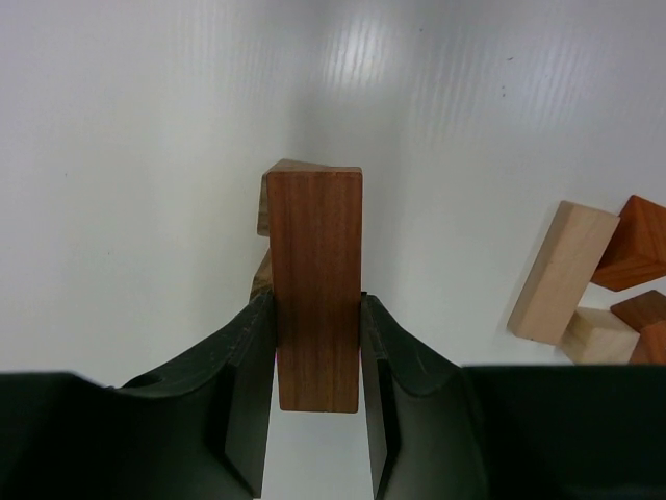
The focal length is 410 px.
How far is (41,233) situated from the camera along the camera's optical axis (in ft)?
0.84

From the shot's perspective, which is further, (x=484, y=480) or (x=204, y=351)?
(x=204, y=351)

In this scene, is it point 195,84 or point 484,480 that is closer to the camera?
point 484,480

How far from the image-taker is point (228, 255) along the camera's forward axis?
25.9 cm

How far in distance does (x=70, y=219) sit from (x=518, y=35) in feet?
0.93

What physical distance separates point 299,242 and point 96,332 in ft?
0.74

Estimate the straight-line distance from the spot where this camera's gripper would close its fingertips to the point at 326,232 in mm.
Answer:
33

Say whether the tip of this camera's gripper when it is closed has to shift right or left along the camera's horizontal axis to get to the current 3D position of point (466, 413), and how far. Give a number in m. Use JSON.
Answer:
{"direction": "right", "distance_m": 0.020}

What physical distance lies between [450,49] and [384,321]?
0.565ft

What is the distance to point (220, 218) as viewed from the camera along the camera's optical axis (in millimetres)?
251

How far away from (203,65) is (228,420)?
20.1 centimetres

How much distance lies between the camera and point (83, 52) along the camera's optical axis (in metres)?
0.22

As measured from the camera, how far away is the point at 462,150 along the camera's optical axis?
235 mm

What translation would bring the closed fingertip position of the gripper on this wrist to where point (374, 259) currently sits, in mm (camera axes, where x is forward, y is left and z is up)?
(109, -30, 13)

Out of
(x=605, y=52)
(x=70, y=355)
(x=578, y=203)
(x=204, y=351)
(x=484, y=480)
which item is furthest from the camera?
(x=70, y=355)

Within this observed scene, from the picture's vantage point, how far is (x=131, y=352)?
0.28 m

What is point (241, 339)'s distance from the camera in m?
0.10

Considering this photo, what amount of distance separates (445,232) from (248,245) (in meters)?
0.12

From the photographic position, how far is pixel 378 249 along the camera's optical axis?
0.26m

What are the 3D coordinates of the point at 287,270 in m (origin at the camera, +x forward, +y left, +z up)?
(0.131, 0.016, -0.006)

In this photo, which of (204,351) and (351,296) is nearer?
(204,351)

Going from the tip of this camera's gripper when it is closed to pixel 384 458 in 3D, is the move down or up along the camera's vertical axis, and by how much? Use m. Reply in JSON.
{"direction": "down", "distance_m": 0.023}

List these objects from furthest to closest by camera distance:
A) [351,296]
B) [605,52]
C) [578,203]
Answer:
[578,203], [605,52], [351,296]

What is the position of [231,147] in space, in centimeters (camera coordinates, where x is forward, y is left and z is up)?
(23.6, 6.1, 6.0)

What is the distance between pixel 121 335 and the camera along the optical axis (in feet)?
0.92

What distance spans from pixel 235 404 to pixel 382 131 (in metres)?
0.18

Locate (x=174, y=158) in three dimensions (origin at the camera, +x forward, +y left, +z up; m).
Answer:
(0.239, 0.096, 0.054)
